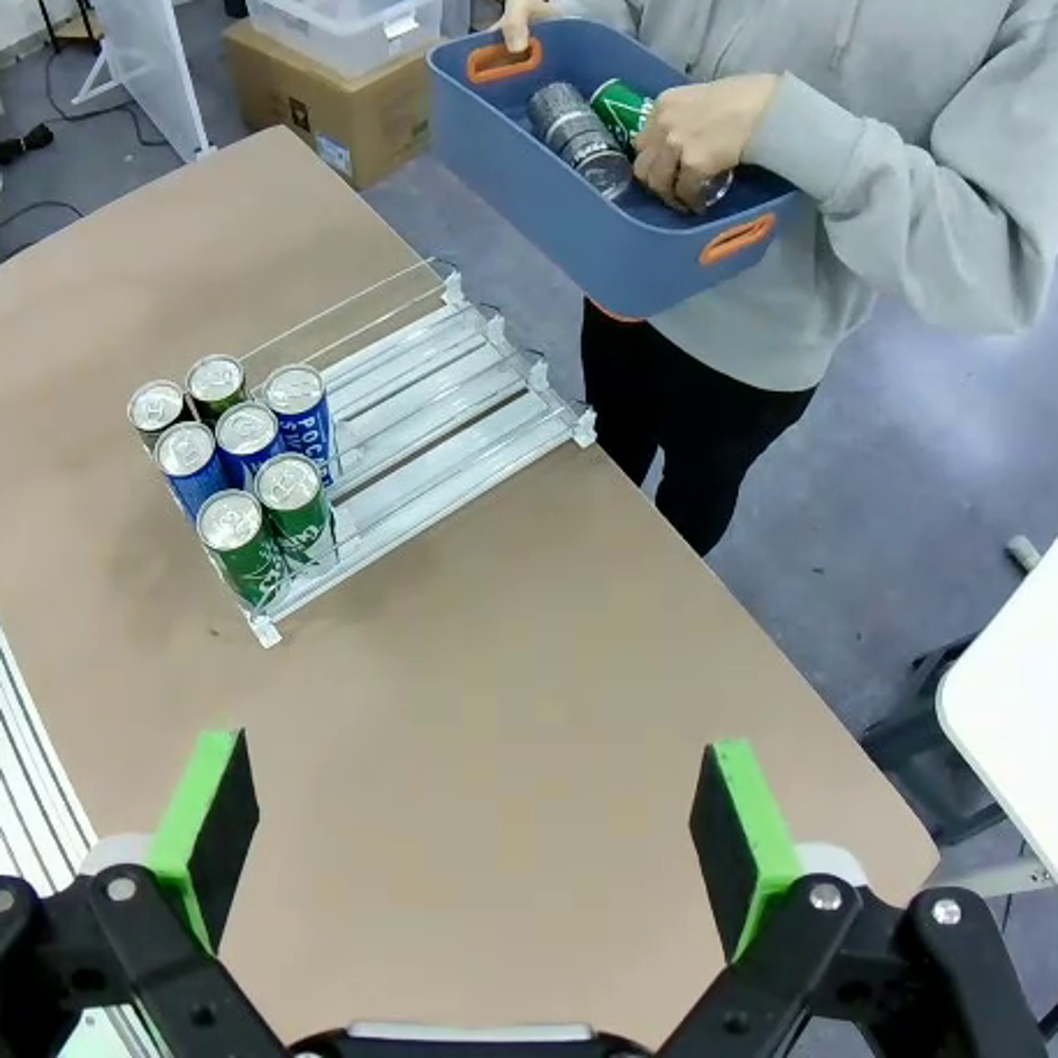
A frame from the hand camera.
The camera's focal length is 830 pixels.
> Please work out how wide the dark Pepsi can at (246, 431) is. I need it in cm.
5.1 centimetres.
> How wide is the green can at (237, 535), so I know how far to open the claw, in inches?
1.9 inches.
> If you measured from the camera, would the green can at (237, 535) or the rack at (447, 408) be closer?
The green can.
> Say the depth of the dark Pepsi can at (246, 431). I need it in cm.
65.8 centimetres.
